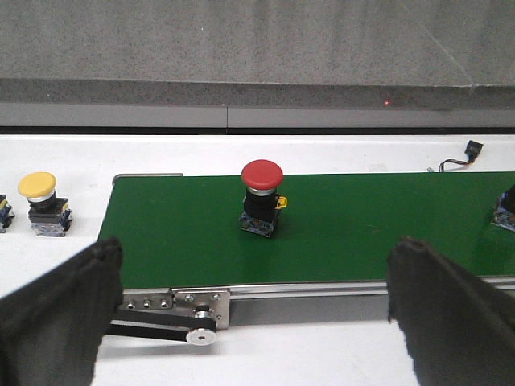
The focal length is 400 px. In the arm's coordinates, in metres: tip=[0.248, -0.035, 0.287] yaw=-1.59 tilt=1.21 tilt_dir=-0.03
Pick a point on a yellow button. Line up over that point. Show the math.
Yellow button: pixel (38, 184)
Where the gripper would land: below the image
Gap right in the image ~ -0.223 m
Gap up in the image ~ 0.253 m
Image right, in the arm's axes = (cos(yaw), sin(yaw)) = (cos(-1.59), sin(-1.59)) = (-0.019, -1.000)
Image up, in the arm's axes = (-sin(yaw), cos(yaw)) = (1.000, -0.019)
Move = gap right * image right + gap up * image up = -0.223 * (-0.019, -1.000) + 0.253 * (1.000, -0.019) = (0.257, 0.218) m
New position = tip + move = (0.248, -0.035) + (0.257, 0.218) = (0.505, 0.183) m
Length of the move = sqrt(0.257**2 + 0.218**2) = 0.337 m
Lined up to begin with (within 0.02 m)? 0.337 >= 0.02, so no
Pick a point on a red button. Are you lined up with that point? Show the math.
Red button: pixel (261, 174)
Where the gripper would land: below the image
Gap right in the image ~ 0.014 m
Gap up in the image ~ 0.209 m
Image right, in the arm's axes = (cos(yaw), sin(yaw)) = (cos(-1.59), sin(-1.59)) = (-0.019, -1.000)
Image up, in the arm's axes = (-sin(yaw), cos(yaw)) = (1.000, -0.019)
Move = gap right * image right + gap up * image up = 0.014 * (-0.019, -1.000) + 0.209 * (1.000, -0.019) = (0.209, -0.018) m
New position = tip + move = (0.248, -0.035) + (0.209, -0.018) = (0.457, -0.053) m
Length of the move = sqrt(0.209**2 + (-0.018)**2) = 0.210 m
Lined up (within 0.02 m)? 0.210 >= 0.02, so no
